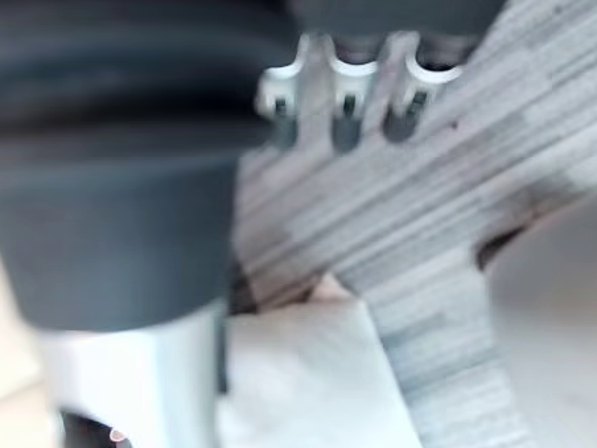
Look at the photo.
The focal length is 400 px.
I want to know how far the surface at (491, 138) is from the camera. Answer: That's 0.511 m.
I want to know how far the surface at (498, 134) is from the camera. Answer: That's 0.508 m.
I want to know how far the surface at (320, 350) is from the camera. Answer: That's 0.427 m.
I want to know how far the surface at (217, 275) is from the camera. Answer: That's 0.081 m.
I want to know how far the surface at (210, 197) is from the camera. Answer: That's 0.066 m.
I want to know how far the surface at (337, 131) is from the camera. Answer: That's 0.173 m.
